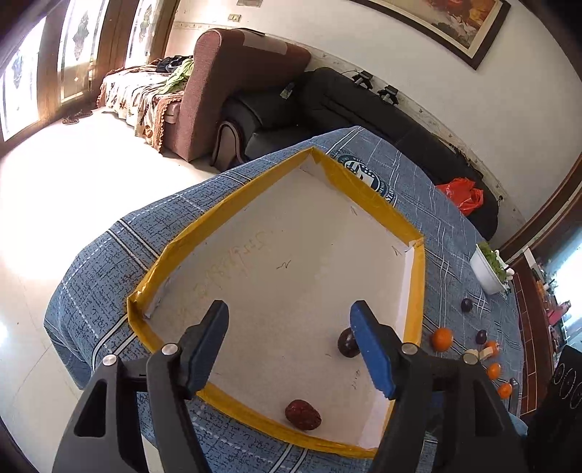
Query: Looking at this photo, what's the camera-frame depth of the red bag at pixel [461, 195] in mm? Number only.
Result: 947
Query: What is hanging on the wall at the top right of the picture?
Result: It is a framed picture.
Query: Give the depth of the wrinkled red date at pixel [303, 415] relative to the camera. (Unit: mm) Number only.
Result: 132
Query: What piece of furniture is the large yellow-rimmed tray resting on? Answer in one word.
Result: Table
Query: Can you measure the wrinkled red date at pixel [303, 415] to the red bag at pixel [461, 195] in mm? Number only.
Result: 1305
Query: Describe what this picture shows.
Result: Two black gripper fingers reach over a white tray with a yellow rim holding two dark fruit-like items, on a cloth-covered table in a room with sofas.
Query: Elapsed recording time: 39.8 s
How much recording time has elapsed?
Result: 39.8 seconds
